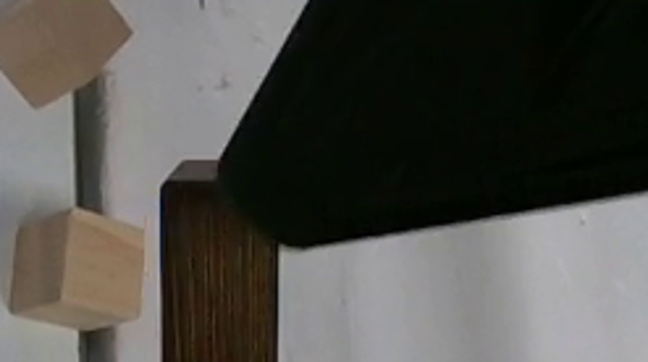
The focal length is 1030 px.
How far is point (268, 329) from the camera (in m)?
0.128
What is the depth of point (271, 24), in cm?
43.1
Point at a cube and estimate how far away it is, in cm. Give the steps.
Position in the image: (74, 258)
Endpoints: (13, 264), (141, 274)
Size in the image = √((141 - 13)² + (274 - 264)²) = 128 px
Actual size ≈ 4.0 cm
Distance from the camera = focal length × actual size / size in the image = 1030 × 4.0 / 128 = 32.2 cm
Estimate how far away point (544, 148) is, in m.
0.099
